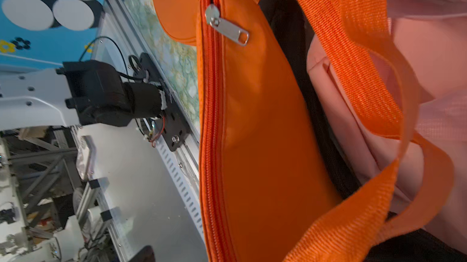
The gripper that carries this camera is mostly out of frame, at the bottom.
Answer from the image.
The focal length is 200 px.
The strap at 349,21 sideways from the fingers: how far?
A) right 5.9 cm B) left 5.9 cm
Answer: A)
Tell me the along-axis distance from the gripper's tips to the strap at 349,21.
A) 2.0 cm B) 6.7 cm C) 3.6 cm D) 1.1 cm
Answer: B)
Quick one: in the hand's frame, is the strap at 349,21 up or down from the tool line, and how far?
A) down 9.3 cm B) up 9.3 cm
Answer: B)
